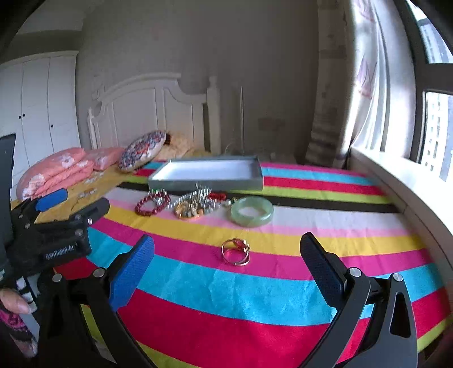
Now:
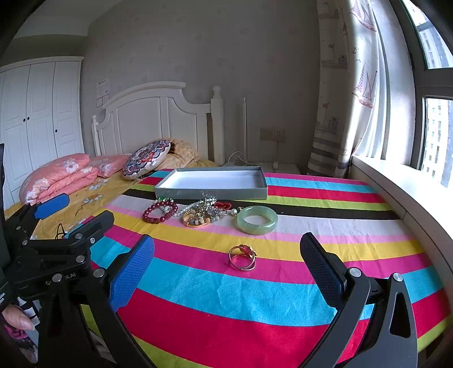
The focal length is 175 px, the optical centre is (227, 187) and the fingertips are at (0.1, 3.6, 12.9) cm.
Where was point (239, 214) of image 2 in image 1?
[233, 206]
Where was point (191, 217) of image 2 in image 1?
[184, 209]
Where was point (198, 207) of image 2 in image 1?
[191, 198]
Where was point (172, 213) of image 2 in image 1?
[165, 205]
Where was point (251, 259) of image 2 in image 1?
[245, 253]
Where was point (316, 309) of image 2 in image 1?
[313, 307]
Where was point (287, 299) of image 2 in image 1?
[283, 296]
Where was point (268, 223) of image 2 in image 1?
[264, 215]
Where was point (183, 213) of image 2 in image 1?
[176, 204]
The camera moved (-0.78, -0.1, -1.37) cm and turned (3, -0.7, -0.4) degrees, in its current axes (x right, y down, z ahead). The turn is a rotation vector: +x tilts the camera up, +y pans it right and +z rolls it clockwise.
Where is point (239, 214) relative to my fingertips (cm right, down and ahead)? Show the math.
Match in image 1: (233, 206)
Lens distortion: small
Corrected for the turn = (233, 206) rotated by (-3, 0.7, 0.4) degrees = (235, 215)
Parallax in x = 235 - 239 = -4 px, too small to triangulate
Estimated depth ≈ 33.4 cm
Right of the camera ≈ 2.2 cm
Down from the camera ≈ 5.3 cm
From the fingertips = (right, down, depth) - fingertips = (2.2, 5.3, 33.4) - (0.1, 3.6, 12.9) = (2.1, 1.7, 20.5) cm
If I closed now, would that point be between the fingertips? no
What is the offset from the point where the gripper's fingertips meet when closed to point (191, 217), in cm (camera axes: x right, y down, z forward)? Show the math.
Match in image 1: (184, 209)
Lens distortion: small
Corrected for the turn = (184, 209) rotated by (-3, 0.7, 0.4) degrees = (186, 218)
Parallax in x = 186 - 191 = -5 px, too small to triangulate
Estimated depth ≈ 34.5 cm
Right of the camera ≈ -7.3 cm
Down from the camera ≈ 6.2 cm
From the fingertips = (right, down, depth) - fingertips = (-7.3, 6.2, 34.5) - (0.1, 3.6, 12.9) = (-7.4, 2.6, 21.6) cm
If I closed now, would that point be between the fingertips? no
